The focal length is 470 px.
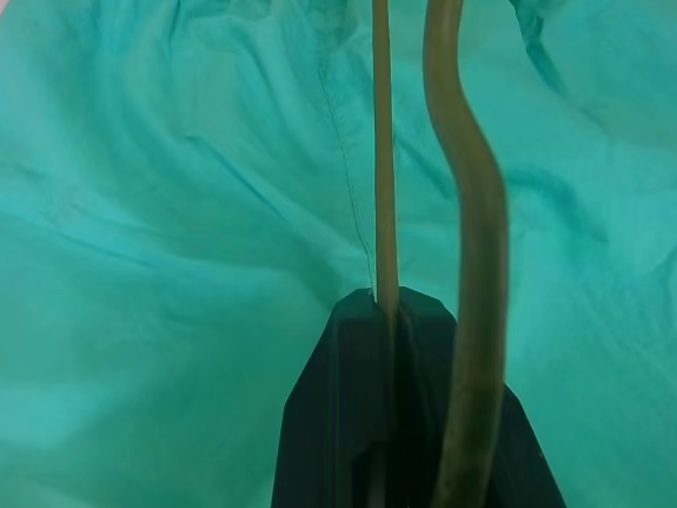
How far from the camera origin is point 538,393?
140mm

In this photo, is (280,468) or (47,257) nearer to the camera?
(280,468)

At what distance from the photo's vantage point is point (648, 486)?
0.422 feet

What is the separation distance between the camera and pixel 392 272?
0.324ft

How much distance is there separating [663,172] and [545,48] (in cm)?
7.0

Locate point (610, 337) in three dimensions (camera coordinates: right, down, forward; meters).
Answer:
(0.090, 0.028, 0.150)

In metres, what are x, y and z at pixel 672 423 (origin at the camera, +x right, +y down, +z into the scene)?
(0.100, 0.051, 0.135)

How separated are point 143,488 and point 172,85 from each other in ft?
0.52

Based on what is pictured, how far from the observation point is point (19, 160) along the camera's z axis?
0.19m

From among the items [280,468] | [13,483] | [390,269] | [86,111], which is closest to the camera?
[280,468]

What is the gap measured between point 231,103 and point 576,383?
0.17 m

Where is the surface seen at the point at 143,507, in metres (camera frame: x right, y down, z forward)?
(-0.060, 0.077, 0.139)

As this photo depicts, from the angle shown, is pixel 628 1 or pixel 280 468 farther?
pixel 628 1

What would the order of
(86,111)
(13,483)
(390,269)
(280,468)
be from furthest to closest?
(86,111)
(13,483)
(390,269)
(280,468)

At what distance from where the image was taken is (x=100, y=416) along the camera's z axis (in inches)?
6.07

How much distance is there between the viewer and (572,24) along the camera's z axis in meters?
0.19

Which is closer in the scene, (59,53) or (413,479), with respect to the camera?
(413,479)

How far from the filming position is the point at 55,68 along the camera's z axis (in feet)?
0.64

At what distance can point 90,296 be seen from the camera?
0.17 m

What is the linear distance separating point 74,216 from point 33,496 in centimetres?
9.8

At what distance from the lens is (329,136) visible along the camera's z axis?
0.19 meters

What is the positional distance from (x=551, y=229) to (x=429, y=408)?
118 mm

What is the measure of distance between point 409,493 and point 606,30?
198mm
